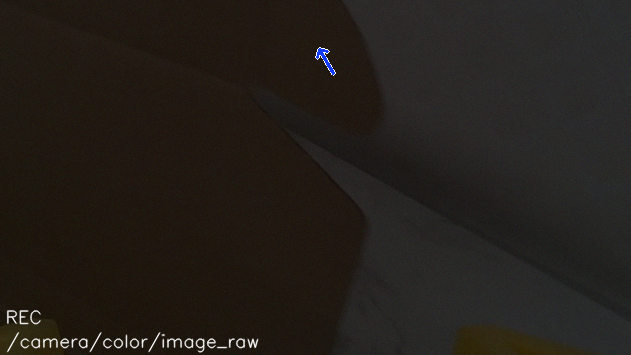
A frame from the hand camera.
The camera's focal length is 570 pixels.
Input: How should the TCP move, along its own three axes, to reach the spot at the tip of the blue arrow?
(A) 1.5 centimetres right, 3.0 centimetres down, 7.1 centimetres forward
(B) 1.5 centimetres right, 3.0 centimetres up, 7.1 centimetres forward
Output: (B)
